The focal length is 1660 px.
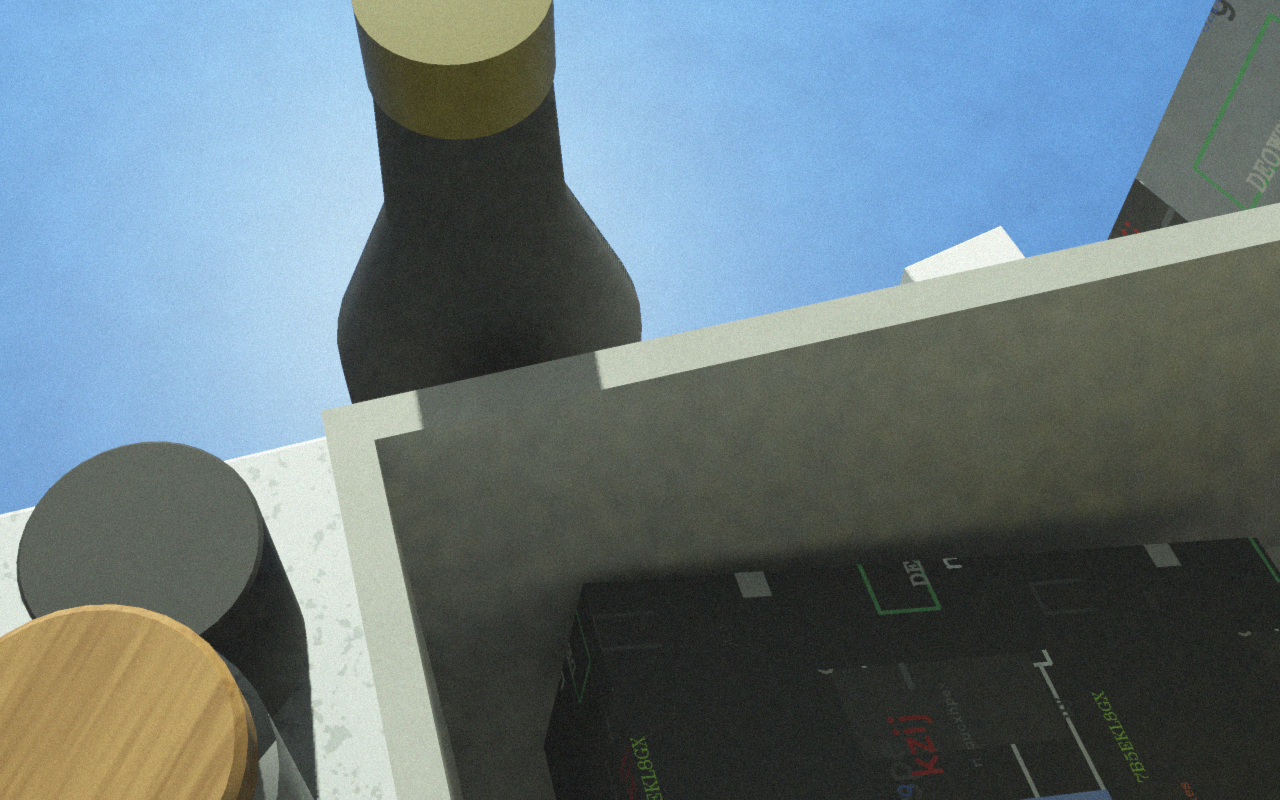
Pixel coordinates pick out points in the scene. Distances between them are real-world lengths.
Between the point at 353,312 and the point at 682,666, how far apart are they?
9.6 cm

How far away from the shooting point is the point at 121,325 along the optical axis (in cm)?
144.8

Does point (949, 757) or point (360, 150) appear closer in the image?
point (949, 757)

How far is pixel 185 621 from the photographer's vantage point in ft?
1.222

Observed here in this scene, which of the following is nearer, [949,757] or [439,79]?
[439,79]

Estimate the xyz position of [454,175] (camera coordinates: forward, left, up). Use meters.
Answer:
(0.263, 0.029, 0.035)

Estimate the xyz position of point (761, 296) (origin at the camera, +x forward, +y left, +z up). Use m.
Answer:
(1.475, -0.108, 0.092)

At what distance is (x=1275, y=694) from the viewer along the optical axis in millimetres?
359

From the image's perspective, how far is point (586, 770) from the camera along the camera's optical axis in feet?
1.142

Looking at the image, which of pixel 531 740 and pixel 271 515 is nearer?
pixel 531 740

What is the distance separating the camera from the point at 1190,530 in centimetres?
42.6

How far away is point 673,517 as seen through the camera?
336 mm

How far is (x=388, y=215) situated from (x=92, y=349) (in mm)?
1226

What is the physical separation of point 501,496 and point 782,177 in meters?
1.263

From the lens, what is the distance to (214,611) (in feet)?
1.226

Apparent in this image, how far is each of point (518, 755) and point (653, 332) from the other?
3.422ft

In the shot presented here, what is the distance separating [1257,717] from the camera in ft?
1.158
